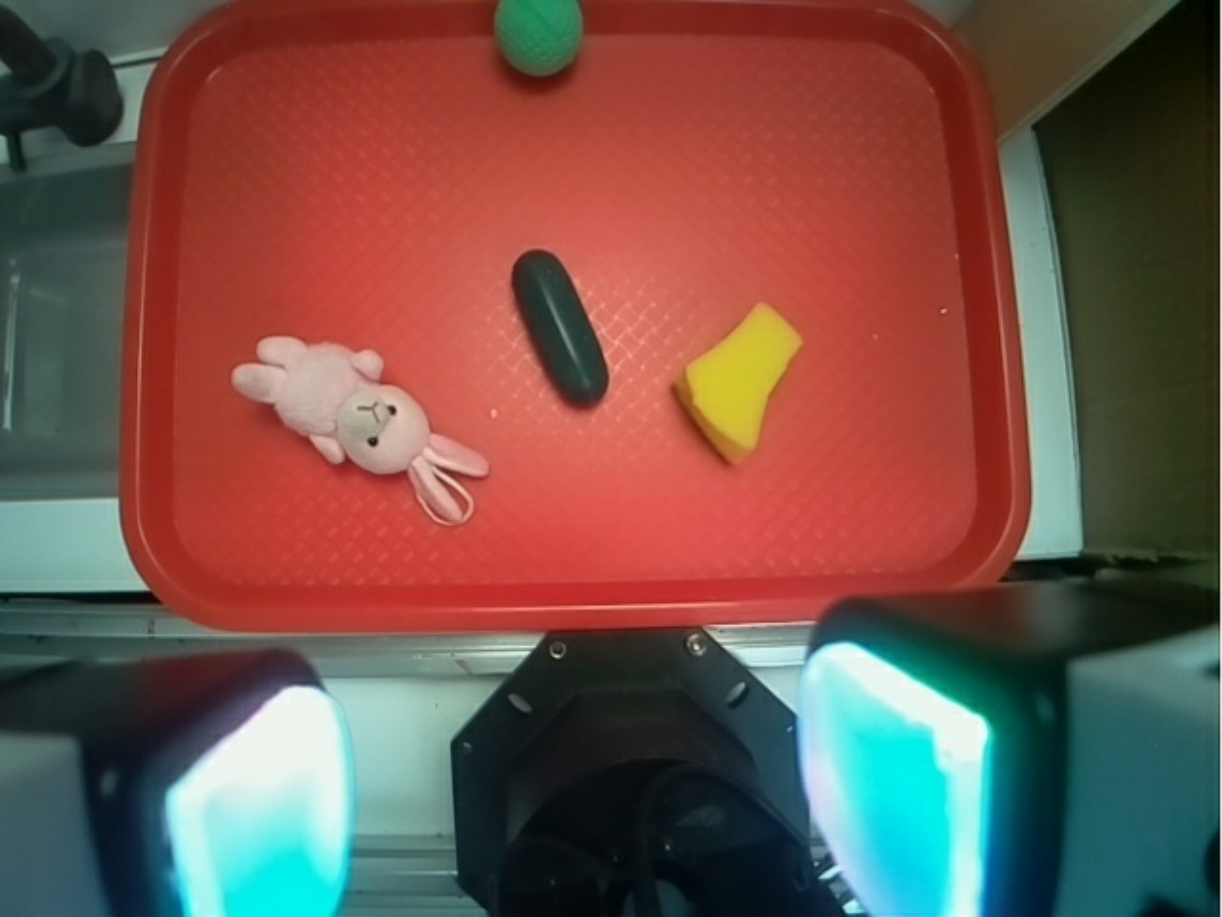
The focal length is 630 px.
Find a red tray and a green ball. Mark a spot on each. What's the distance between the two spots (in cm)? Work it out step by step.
Red tray: pixel (858, 230), depth ≈ 29.6 cm
Green ball: pixel (537, 35), depth ≈ 27.0 cm
Offset in the image plane ≈ 17.1 cm
Depth offset = 29.6 − 27.0 = 2.6 cm
Distance = √(offset in the image plane² + depth offset²) = √(17.1² + 2.6²) = 17.3 cm
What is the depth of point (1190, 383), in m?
0.235
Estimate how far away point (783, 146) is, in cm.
29.8
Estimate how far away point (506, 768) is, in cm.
25.7
